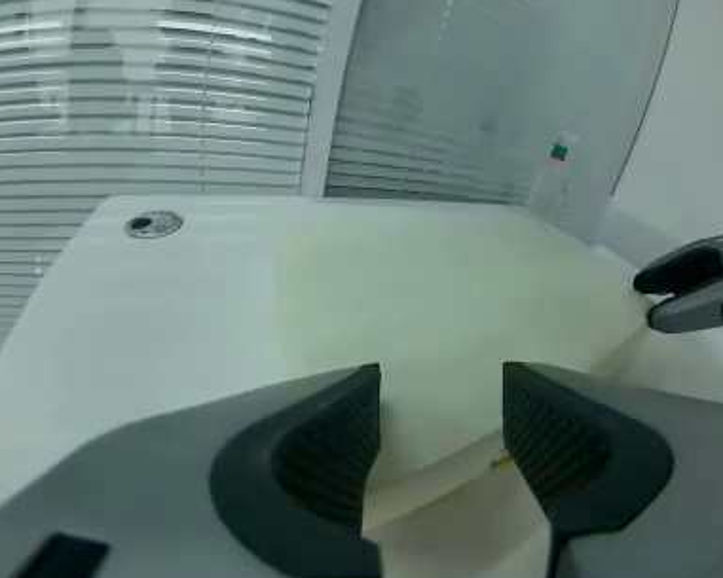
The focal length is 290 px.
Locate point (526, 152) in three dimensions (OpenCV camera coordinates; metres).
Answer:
(0.385, -0.322, 0.550)

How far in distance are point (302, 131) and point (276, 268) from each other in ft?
0.797

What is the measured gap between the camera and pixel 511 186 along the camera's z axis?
602 millimetres

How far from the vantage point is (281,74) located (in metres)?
0.339

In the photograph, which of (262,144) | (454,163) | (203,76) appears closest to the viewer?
(203,76)

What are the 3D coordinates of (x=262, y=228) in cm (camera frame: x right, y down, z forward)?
(-12.0, -7.0, 34.5)

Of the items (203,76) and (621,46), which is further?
(621,46)

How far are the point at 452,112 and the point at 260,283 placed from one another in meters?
0.444

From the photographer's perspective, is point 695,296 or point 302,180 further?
point 302,180

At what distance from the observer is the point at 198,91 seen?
0.325 metres

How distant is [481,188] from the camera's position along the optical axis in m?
0.576

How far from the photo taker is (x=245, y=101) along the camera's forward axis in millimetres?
351

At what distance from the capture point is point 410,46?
348 mm

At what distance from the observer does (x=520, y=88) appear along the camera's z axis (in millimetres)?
437

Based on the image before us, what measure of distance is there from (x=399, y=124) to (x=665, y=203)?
106.7cm

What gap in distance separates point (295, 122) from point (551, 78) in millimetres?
569

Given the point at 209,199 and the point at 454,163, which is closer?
the point at 209,199

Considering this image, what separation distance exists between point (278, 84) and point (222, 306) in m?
0.316

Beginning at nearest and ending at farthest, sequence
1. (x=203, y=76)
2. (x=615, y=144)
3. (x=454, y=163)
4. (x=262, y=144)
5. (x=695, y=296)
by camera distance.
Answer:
(x=695, y=296) → (x=203, y=76) → (x=262, y=144) → (x=454, y=163) → (x=615, y=144)

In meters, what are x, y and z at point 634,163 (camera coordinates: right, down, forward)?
(1.028, -0.450, 0.698)

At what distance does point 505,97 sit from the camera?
1.460 ft

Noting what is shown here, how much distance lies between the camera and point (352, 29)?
30.0cm

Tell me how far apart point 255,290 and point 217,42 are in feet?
1.092
